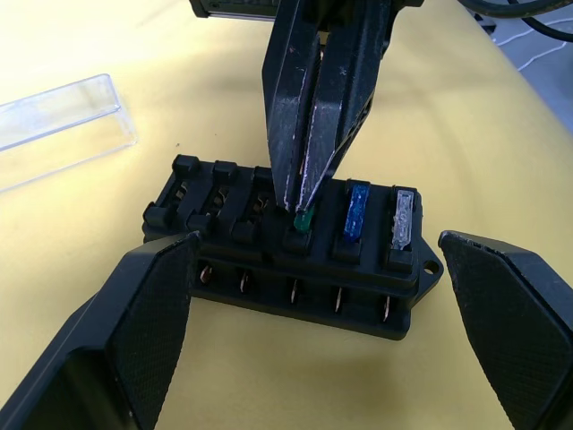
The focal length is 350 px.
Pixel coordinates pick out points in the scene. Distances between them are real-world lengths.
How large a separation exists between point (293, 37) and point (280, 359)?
10.1 cm

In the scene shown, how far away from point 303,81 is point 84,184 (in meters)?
0.12

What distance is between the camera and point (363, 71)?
0.320 ft

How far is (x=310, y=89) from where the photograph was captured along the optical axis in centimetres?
10.0

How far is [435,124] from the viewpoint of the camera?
17.7 cm

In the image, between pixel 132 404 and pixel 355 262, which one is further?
pixel 355 262

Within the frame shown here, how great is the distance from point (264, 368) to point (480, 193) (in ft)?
0.37

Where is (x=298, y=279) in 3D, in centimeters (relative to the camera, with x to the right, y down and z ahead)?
(0.4, 2.0, 11.0)

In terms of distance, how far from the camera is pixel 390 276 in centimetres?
10.1

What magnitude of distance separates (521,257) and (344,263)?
4.5 cm

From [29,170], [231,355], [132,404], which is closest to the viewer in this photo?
[132,404]

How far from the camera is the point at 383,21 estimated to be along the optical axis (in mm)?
104

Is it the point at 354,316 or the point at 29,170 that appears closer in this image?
the point at 354,316

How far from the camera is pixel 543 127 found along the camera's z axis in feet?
0.57

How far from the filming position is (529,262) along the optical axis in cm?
7.1

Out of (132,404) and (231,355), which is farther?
(231,355)

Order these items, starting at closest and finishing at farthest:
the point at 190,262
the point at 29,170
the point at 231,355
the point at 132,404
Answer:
the point at 132,404
the point at 190,262
the point at 231,355
the point at 29,170

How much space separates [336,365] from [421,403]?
27 millimetres

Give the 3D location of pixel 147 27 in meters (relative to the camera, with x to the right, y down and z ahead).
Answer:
(-0.101, -0.138, 0.256)

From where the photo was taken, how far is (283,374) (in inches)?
4.44

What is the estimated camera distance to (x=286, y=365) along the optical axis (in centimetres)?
11.5

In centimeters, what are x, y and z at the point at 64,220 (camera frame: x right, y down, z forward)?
(-9.7, 0.2, 15.4)

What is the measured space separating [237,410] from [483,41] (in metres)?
0.25
